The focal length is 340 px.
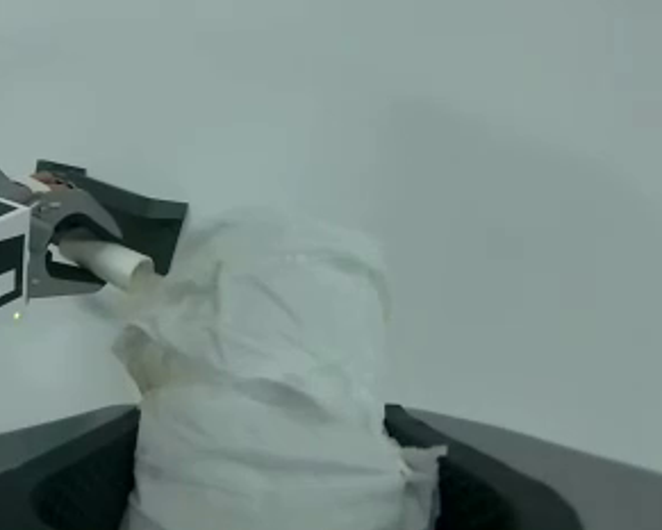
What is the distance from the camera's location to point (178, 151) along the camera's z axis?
0.39 m

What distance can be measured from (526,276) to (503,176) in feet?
0.39

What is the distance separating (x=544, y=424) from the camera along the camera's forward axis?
41.3 cm

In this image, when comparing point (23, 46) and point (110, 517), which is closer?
point (110, 517)

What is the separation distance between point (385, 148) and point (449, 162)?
7.5 centimetres

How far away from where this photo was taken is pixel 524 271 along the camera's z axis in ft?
1.29

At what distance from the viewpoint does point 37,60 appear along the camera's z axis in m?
0.38

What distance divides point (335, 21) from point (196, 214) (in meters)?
0.30

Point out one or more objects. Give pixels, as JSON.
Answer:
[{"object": "full roll", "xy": [265, 408]}]

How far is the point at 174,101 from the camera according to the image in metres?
0.38

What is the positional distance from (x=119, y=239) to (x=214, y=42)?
28.3cm

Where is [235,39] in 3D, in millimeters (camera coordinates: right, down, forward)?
(-114, -288, 372)

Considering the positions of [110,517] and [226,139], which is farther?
[226,139]

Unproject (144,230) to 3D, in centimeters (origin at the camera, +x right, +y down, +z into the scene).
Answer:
(-21.7, -3.8, 36.2)

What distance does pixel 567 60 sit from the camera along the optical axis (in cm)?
36.6

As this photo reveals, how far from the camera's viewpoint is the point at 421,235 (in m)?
0.39

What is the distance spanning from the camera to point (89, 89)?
15.05 inches
